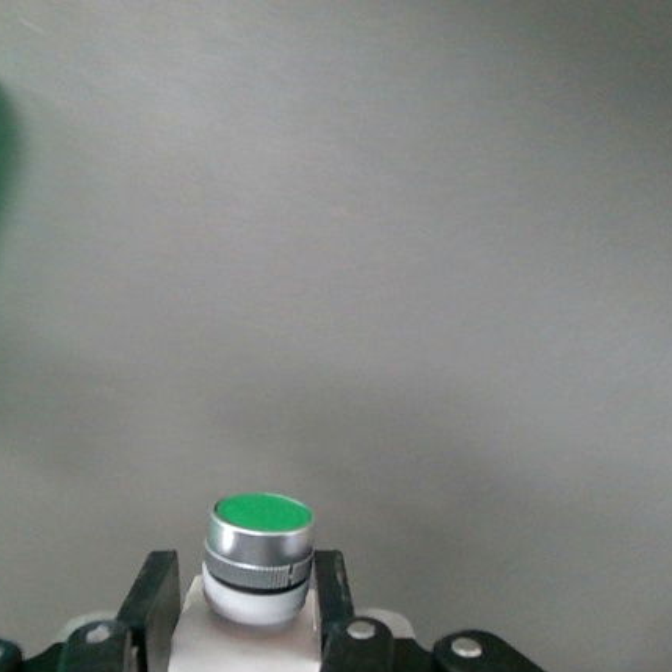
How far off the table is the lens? 12.0 in.
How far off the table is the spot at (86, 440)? 0.0 in.
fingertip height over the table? 6.2 in.
